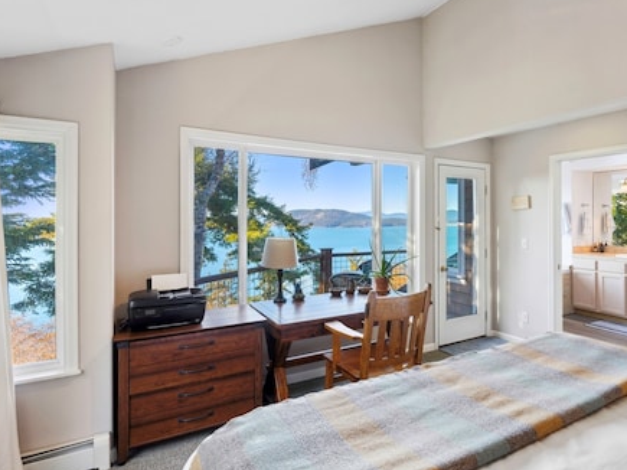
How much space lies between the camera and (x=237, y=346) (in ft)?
8.47

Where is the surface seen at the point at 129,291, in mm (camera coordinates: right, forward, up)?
(-1222, 2837, -385)

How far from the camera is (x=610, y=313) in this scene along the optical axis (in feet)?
15.7

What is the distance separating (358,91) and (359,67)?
230 mm

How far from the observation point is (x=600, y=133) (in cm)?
329

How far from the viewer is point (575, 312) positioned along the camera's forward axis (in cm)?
526

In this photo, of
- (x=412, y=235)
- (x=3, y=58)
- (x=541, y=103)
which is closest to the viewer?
(x=3, y=58)

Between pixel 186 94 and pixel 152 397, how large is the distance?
2033mm

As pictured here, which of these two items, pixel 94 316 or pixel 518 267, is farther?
pixel 518 267

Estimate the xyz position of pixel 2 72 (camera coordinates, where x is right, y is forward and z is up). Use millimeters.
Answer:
(-1590, 2245, 844)

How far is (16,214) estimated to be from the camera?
2295mm

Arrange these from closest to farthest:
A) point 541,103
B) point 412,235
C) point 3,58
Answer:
point 3,58
point 541,103
point 412,235

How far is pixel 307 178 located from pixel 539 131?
2494 mm

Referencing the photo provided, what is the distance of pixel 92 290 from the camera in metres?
2.37

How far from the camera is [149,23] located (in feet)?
7.32

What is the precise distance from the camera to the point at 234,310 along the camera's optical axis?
2.96 m

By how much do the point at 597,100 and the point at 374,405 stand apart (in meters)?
2.46

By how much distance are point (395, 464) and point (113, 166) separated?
2.20 metres

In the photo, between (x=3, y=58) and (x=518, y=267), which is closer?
(x=3, y=58)

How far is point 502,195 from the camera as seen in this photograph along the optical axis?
4266 millimetres

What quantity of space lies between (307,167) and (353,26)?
51.9 inches

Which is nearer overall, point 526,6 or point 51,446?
point 51,446

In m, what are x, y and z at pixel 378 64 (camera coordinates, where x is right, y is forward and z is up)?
(0.64, 3.67, 1.64)
